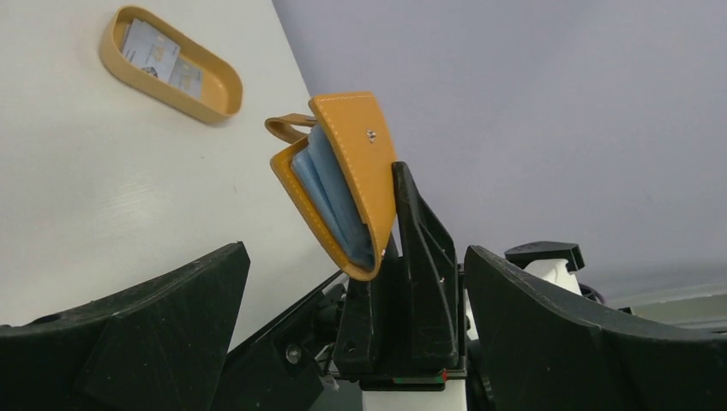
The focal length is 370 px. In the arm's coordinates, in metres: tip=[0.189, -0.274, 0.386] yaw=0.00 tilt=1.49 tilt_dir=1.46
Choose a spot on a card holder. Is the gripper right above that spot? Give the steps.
Card holder: at (332, 169)
Where the gripper would land: (36, 348)
Error right in the image ≈ -0.011 m (measured parallel to the ground, though from here the point appears right of the landing spot)
Error up in the image ≈ 0.037 m
Image right, in the arm's axes = (cos(yaw), sin(yaw)) = (cos(0.00), sin(0.00)) = (1.000, 0.000)
Image up, in the arm's axes = (-sin(yaw), cos(yaw)) = (0.000, 1.000)
Move = error right · image right + error up · image up = -0.011 · (1.000, 0.000) + 0.037 · (0.000, 1.000) = (-0.011, 0.037) m
Goal = tip + move = (0.189, -0.274) + (-0.011, 0.037) = (0.178, -0.237) m
Length of the move = √((-0.011)² + 0.037²) = 0.039 m
Lined up (within 0.02 m)? 0.039 ≥ 0.02, so no
